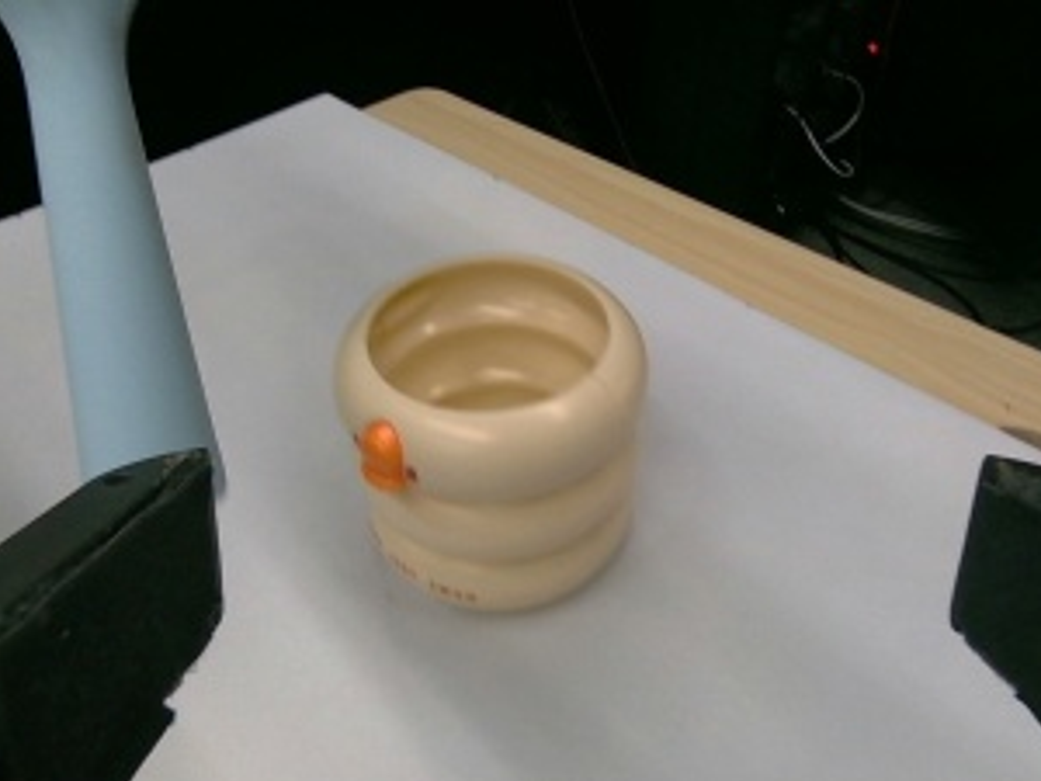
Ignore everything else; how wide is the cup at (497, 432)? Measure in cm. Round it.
9 centimetres
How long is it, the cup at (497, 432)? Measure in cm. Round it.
12 centimetres
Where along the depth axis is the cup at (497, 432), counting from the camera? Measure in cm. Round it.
22 centimetres
